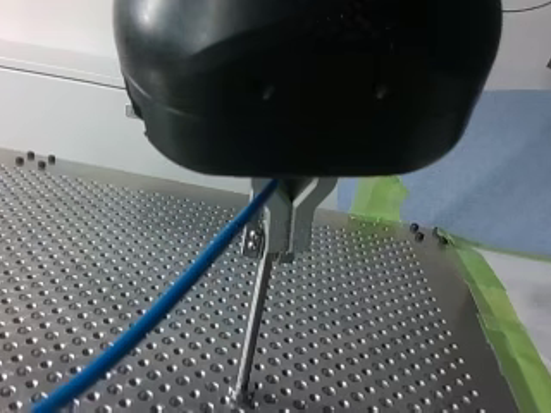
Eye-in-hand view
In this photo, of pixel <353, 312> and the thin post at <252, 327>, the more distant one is pixel <353, 312>.
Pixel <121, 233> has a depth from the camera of 53.6 cm.
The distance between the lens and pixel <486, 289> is 57.0 cm.
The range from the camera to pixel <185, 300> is 44.0 cm.
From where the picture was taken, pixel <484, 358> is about 44.3 cm away.
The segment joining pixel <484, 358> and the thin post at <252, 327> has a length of 22.8 cm.
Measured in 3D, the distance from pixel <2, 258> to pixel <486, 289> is 48.1 cm.
